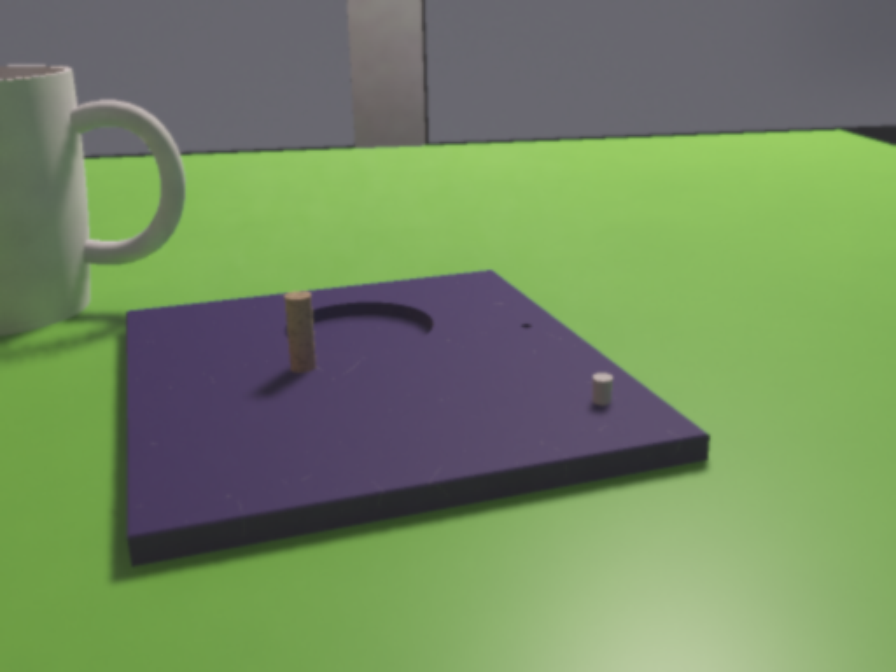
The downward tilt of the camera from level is 20°.
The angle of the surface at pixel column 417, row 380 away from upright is 90°.
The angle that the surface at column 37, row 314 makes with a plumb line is 8°.
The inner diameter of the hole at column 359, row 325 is 5.5 cm.
